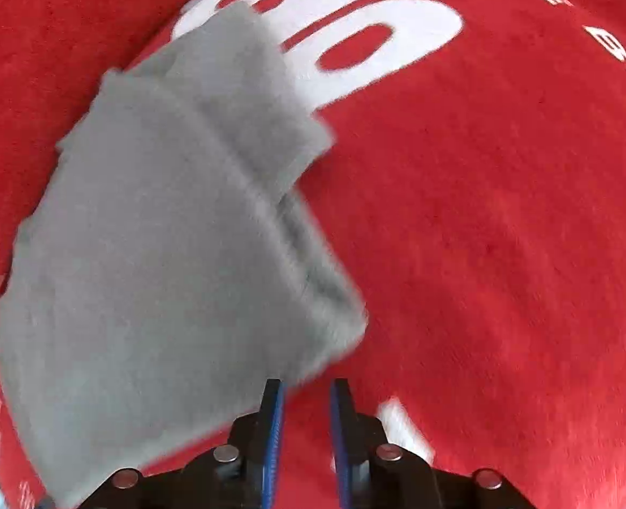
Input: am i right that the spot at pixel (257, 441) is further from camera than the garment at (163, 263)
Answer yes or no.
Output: No.
